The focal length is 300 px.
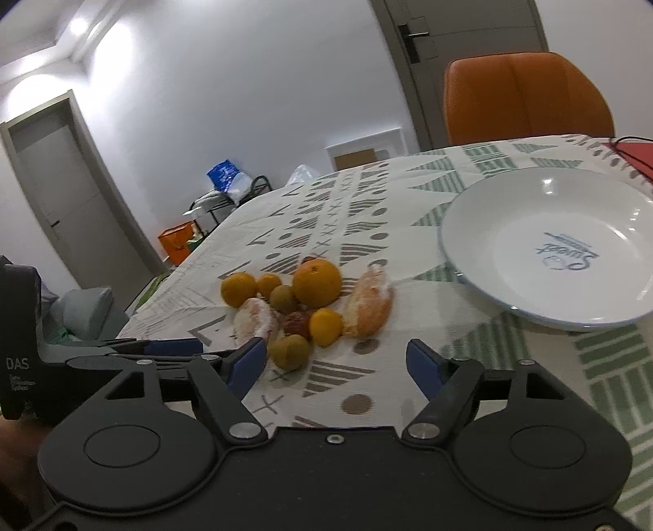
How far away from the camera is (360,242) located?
1.030ft

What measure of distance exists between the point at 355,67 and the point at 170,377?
1.733 meters

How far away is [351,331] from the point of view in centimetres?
21.1

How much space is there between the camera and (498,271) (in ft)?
0.679

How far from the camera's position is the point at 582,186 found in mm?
209

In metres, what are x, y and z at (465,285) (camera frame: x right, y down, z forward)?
(0.097, 0.012, 0.213)

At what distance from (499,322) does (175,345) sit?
0.843 feet

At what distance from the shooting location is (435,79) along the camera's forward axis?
1319mm

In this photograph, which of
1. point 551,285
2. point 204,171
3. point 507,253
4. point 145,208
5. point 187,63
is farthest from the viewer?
point 145,208

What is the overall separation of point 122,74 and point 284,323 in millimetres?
2665

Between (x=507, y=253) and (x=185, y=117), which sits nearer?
(x=507, y=253)

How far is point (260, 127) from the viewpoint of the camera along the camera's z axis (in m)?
1.729

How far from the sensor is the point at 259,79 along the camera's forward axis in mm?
1530

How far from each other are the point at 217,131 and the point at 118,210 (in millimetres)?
1276

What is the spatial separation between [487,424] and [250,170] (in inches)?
82.78

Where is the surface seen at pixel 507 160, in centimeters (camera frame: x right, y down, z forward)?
(23.5, -14.8, 35.0)

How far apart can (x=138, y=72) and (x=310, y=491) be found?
2616mm

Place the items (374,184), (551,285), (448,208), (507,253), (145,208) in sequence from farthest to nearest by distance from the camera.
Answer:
1. (145,208)
2. (374,184)
3. (448,208)
4. (507,253)
5. (551,285)

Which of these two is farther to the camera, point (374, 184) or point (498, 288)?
point (374, 184)

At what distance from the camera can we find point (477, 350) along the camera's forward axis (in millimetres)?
169

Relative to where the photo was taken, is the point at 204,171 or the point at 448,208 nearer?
the point at 448,208

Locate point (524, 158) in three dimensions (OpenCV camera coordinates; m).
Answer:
(0.259, -0.152, 0.341)

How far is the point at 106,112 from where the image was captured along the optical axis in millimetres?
1831
